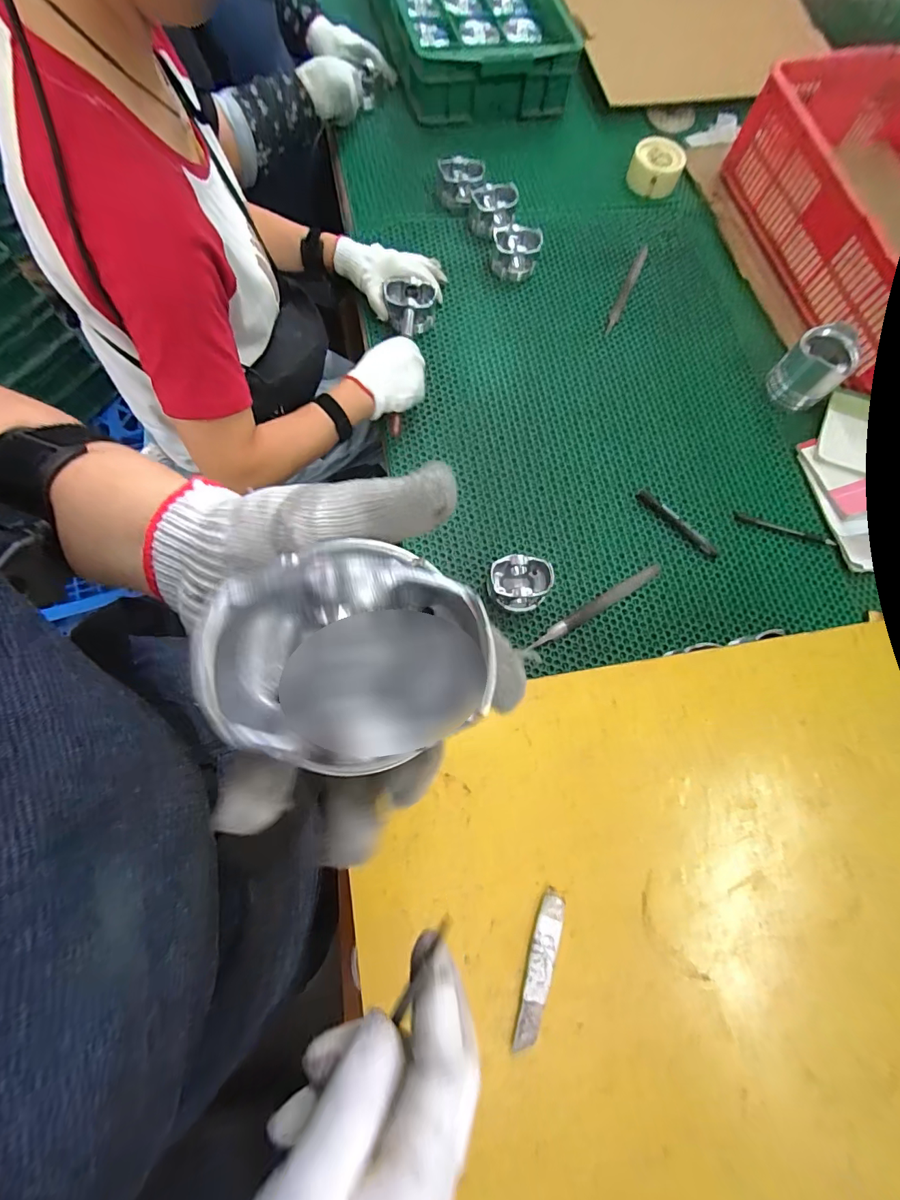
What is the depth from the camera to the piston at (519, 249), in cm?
77.1
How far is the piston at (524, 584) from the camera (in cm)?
61.6
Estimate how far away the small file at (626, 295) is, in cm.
79.5
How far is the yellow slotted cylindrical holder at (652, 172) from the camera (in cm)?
85.0
